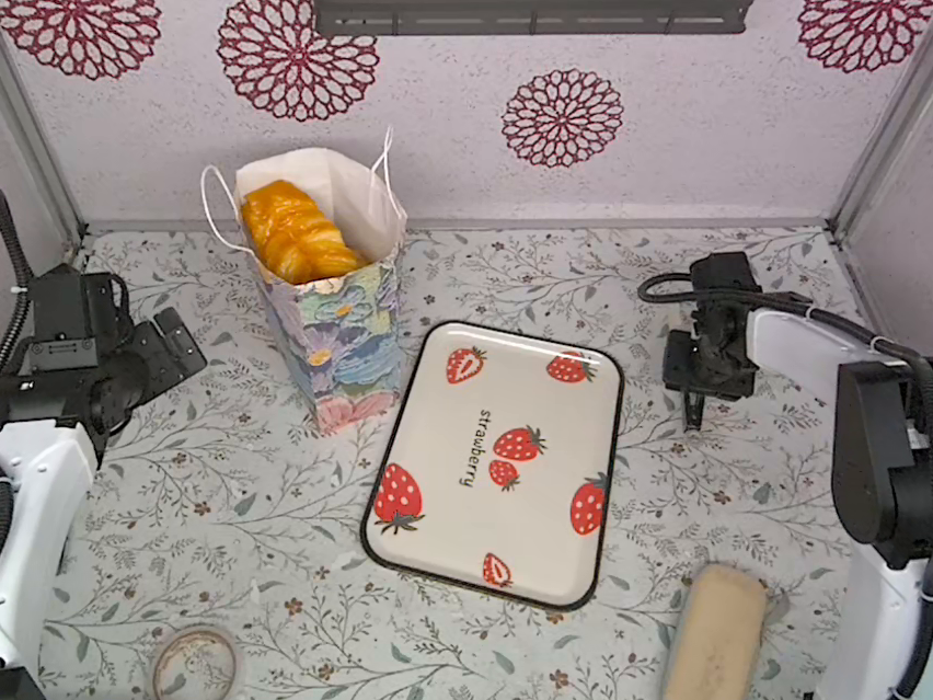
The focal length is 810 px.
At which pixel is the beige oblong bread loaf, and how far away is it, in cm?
(720, 622), 83.8 cm
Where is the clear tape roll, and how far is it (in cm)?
(198, 664), 84.3 cm
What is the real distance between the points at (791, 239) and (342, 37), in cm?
72.7
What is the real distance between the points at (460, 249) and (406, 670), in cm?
59.9
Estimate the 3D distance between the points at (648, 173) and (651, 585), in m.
0.61
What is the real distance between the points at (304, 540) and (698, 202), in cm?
79.1
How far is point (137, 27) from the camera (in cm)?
102.7
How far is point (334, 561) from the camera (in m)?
0.91
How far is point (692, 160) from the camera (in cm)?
120.4
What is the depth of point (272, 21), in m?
1.02
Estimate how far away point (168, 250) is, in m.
1.22
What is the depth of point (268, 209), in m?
0.94
